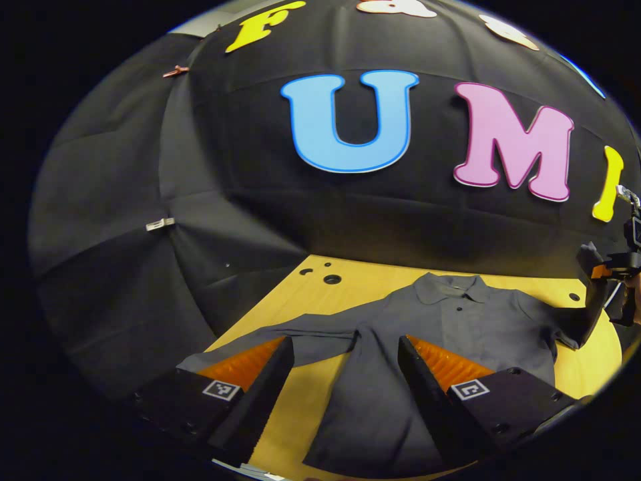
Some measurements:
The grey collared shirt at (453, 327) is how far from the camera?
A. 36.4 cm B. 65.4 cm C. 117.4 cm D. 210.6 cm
A. 36.4 cm
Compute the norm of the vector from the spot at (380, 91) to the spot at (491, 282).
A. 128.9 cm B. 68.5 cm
B. 68.5 cm
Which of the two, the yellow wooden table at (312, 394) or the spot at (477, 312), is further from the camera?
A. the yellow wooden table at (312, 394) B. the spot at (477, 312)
B. the spot at (477, 312)
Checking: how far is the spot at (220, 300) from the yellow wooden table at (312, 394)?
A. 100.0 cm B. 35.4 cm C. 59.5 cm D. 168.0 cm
C. 59.5 cm
